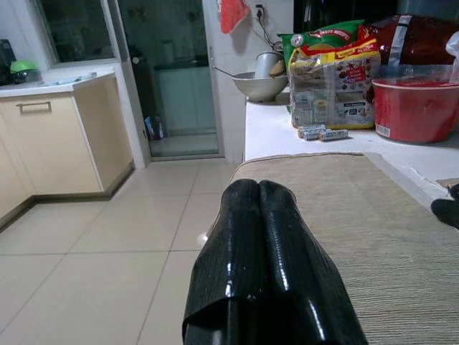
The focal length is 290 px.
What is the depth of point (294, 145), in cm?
47.0
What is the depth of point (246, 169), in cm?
40.2
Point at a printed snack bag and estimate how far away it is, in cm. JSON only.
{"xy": [338, 35], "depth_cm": 54.4}
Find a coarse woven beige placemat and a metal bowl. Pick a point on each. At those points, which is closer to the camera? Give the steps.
Coarse woven beige placemat: pixel (394, 254), depth ≈ 22.7 cm
Metal bowl: pixel (260, 90), depth ≈ 73.0 cm
Depths: 22.7 < 73.0
Closer to the camera: coarse woven beige placemat
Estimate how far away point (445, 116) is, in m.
0.41
